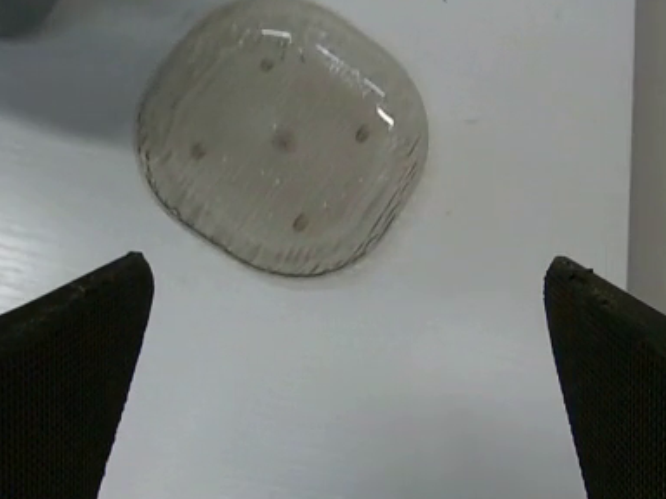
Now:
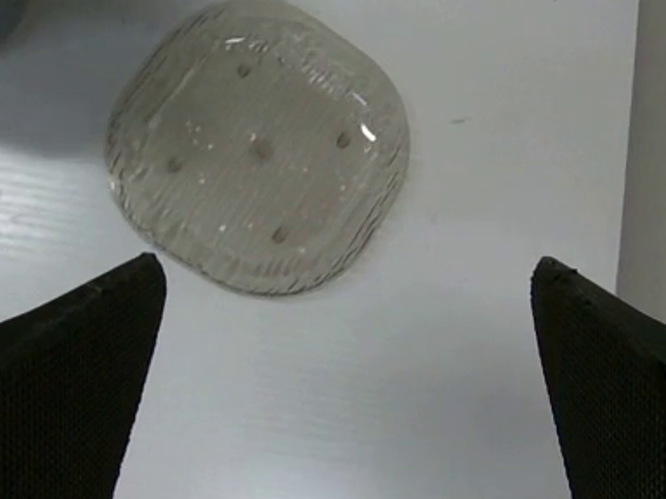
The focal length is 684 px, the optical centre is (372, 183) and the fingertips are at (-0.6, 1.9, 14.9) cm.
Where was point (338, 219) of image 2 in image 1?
[357, 210]
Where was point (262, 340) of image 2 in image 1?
[281, 323]
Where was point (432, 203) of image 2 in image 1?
[448, 198]
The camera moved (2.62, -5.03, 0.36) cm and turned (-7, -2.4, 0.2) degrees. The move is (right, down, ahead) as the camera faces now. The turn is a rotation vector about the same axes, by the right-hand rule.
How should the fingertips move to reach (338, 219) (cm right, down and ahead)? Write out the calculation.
In image 1: (357, 210)
Lens distortion: small
With the camera's turn undone = (357, 210) rotated by (7, 2.4, -0.2) degrees = (386, 126)
Shift in y = 126 − 219 = -93 px
Pixels from centre = 126 − 183 = -57 px
Depth = (focal length × move down − pixels from centre × move ahead) ÷ shift = (684 × (-5.03) − (-57) × 0.36) ÷ (-93) = (-3440.52 − (-20.52)) ÷ (-93) = -3420 ÷ (-93) = 36.8 cm
Right of the camera = (x − centre x) × depth ÷ focal length = (338 − 372) × 36.8 ÷ 684 = -1.8 cm
Down from the camera = (y − centre y) × depth ÷ focal length = (219 − 183) × 36.8 ÷ 684 = 1.9 cm
Offset = (right, down, depth) − fingertips = (-1.8, 1.9, 36.8) − (-0.6, 1.9, 14.9) = (-1.2, 0.0, 21.9) cm
Between the fingers? no
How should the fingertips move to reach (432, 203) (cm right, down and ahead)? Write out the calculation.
In image 1: (448, 198)
Lens distortion: small
With the camera's turn undone = (448, 198) rotated by (7, 2.4, -0.2) degrees = (478, 114)
Shift in y = 114 − 203 = -89 px
Pixels from centre = 114 − 183 = -69 px
Depth = (focal length × move down − pixels from centre × move ahead) ÷ shift = (684 × (-5.03) − (-69) × 0.36) ÷ (-89) = (-3440.52 − (-24.84)) ÷ (-89) = -3415.68 ÷ (-89) = 38.4 cm
Right of the camera = (x − centre x) × depth ÷ focal length = (432 − 372) × 38.4 ÷ 684 = 3.4 cm
Down from the camera = (y − centre y) × depth ÷ focal length = (203 − 183) × 38.4 ÷ 684 = 1.1 cm
Offset = (right, down, depth) − fingertips = (3.4, 1.1, 38.4) − (-0.6, 1.9, 14.9) = (4.0, -0.8, 23.5) cm
Between the fingers? no
